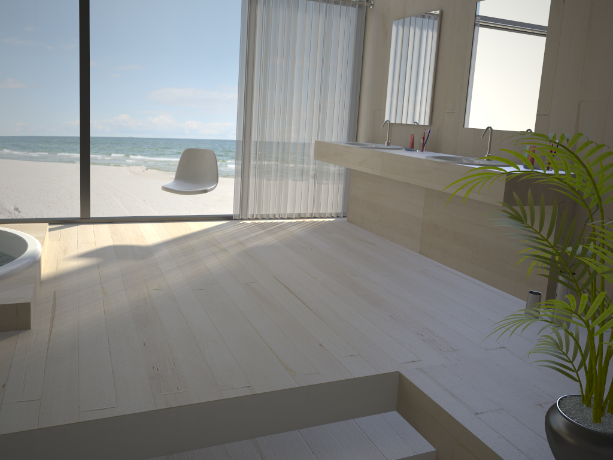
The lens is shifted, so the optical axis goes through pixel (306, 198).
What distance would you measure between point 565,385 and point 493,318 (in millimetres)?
699

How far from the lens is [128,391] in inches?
74.0

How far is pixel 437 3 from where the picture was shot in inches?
160

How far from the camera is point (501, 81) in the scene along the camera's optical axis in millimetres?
3466

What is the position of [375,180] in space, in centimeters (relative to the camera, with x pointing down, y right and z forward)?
(-16, 61, 468)

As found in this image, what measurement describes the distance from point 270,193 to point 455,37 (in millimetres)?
2070

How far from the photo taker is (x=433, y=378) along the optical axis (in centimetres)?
211

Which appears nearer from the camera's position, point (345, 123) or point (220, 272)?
point (220, 272)

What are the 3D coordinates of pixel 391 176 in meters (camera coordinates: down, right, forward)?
(-0.15, 0.59, 3.71)

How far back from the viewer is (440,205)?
3.84m

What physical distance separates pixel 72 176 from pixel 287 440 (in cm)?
1337

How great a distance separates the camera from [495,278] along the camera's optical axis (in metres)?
3.34

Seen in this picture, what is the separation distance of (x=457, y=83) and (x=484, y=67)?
0.91 feet

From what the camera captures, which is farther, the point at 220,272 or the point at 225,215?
the point at 225,215

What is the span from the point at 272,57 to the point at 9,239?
2565 mm

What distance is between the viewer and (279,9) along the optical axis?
4.61 m

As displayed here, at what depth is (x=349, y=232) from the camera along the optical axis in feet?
15.4

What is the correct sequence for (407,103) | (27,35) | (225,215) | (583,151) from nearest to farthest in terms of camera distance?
1. (583,151)
2. (407,103)
3. (225,215)
4. (27,35)

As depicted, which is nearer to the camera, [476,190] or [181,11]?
[476,190]

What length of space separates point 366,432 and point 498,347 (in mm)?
810

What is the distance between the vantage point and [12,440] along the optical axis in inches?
63.2

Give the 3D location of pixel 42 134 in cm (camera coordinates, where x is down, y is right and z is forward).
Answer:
(-160, -663, 1329)

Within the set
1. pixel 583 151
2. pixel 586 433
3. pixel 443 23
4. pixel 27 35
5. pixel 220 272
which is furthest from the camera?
pixel 27 35
